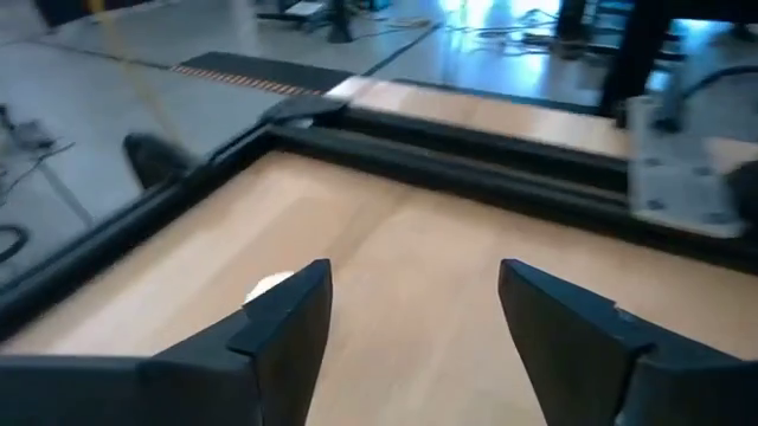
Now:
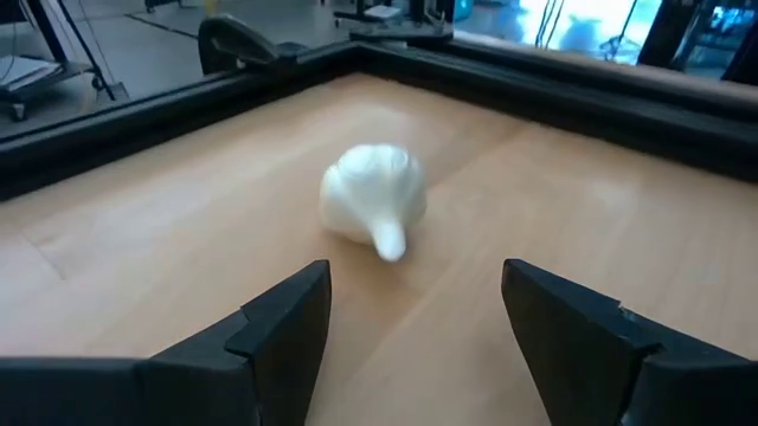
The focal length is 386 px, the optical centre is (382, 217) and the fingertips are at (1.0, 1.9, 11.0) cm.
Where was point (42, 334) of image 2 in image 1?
out of view
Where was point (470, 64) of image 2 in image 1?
[367, 140]
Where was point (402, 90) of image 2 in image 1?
[312, 166]
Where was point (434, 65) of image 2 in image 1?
[335, 150]
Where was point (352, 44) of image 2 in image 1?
[261, 130]
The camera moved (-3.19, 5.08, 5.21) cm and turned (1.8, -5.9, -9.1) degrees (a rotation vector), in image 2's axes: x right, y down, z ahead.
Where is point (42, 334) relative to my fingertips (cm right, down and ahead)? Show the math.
In image 1: out of view, so can't triangulate
Depth ≈ 9.9 cm
Right of the camera ≈ -8.9 cm
Down from the camera ≈ 3.1 cm
From the fingertips = (right, down, depth) − fingertips = (-8.9, 3.1, 9.9) − (1.0, 1.9, 11.0) = (-9.9, 1.2, -1.1) cm
Would the fingertips close on that exact spot? no
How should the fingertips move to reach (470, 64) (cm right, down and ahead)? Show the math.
In image 1: (367, 140)
Lens distortion: small
Corrected for the turn = (367, 140) rotated by (-1.8, 5.9, 9.1) degrees = (418, 154)
Parallax in y = 154 − 64 = 90 px
Pixels from centre = 154 − 217 = -63 px
Depth = (focal length × move down − pixels from centre × move ahead) / parallax = (386 × 5.08 − (-63) × 5.21) / 90 = (1960.88 − (-328.23)) / 90 = 2289.11 / 90 = 25.4 cm
Right of the camera = (x − centre x) × depth / focal length = (470 − 382) × 25.4 / 386 = 5.8 cm
Down from the camera = (y − centre y) × depth / focal length = (64 − 217) × 25.4 / 386 = -10.1 cm
From the fingertips = (right, down, depth) − fingertips = (5.8, -10.1, 25.4) − (1.0, 1.9, 11.0) = (4.8, -12.0, 14.4) cm
Would the fingertips close on that exact spot? no
